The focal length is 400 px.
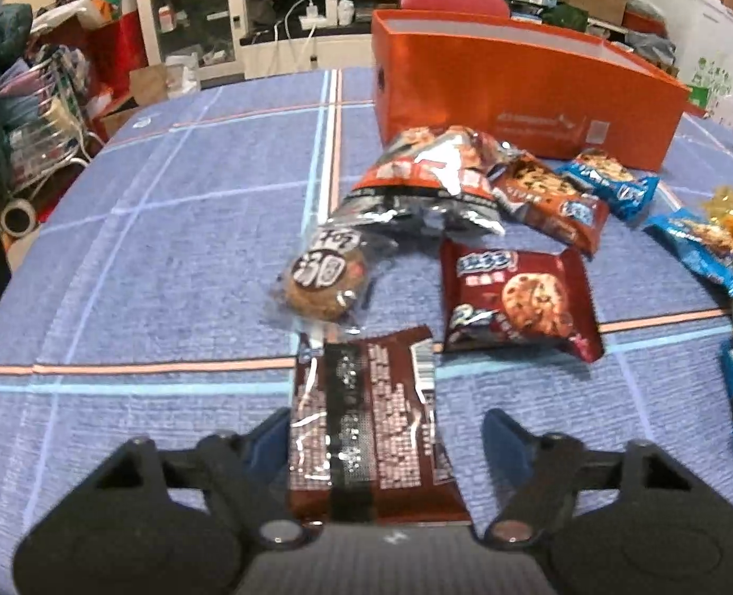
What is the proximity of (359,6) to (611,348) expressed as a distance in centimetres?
163.7

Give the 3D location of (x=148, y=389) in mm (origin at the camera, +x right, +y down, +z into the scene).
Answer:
(-110, 44, 172)

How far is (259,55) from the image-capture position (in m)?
1.298

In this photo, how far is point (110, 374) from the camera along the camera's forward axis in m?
0.178

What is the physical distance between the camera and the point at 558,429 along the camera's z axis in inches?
5.98

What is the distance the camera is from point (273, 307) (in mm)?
205

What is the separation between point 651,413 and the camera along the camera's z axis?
0.151 metres

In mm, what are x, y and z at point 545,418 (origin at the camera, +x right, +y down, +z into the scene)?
(79, 53, 156)

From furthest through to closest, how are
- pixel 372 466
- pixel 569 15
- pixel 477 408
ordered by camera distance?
pixel 569 15
pixel 477 408
pixel 372 466

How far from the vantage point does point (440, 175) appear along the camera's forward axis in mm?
199

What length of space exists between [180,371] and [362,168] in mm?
199

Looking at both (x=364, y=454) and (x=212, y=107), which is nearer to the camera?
(x=364, y=454)

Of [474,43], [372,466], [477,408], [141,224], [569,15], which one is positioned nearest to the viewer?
[372,466]

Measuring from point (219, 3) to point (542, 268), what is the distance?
1764 millimetres

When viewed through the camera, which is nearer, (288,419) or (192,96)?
(288,419)

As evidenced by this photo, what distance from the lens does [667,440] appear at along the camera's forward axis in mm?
140

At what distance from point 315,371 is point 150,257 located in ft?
0.538

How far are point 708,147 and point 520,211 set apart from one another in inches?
18.79

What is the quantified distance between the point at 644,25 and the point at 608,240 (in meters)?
1.894

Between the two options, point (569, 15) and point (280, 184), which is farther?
point (569, 15)

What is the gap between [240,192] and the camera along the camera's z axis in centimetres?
28.3

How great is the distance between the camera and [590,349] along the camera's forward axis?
0.520 ft

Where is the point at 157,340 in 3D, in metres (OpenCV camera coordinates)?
(-0.114, 0.022, 0.193)
